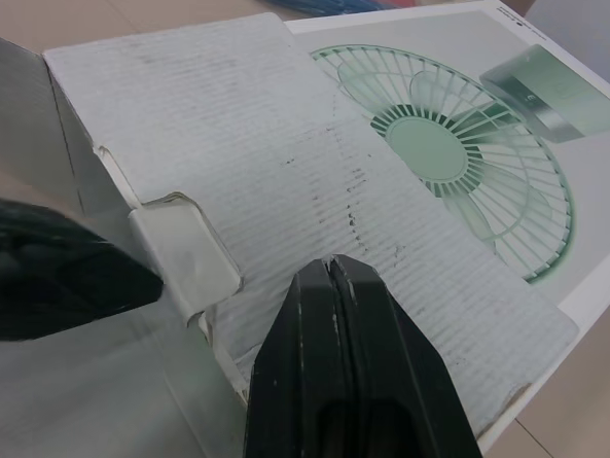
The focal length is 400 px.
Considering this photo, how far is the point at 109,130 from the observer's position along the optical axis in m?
0.107

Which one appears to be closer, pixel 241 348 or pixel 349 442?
pixel 349 442

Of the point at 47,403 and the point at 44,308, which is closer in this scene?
the point at 44,308

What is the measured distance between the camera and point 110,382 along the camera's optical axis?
0.155 m

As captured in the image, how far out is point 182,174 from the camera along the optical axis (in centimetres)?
10.6

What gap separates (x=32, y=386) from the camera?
14.6 centimetres

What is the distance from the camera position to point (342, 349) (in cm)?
6.7

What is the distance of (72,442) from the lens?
0.141 meters

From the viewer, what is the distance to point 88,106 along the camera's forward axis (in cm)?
10.9

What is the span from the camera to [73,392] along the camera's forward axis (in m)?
0.149

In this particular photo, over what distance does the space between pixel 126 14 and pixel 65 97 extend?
246 millimetres

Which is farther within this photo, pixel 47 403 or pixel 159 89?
pixel 47 403

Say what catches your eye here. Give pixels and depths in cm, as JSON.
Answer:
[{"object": "box", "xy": [460, 143], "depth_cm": 14.5}]

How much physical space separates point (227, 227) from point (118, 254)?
28 millimetres

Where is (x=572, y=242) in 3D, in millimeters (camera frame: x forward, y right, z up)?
(131, 87, -4)

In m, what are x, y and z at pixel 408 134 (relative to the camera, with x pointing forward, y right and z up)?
(0.141, 0.036, 0.033)

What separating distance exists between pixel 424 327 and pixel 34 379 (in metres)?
0.144
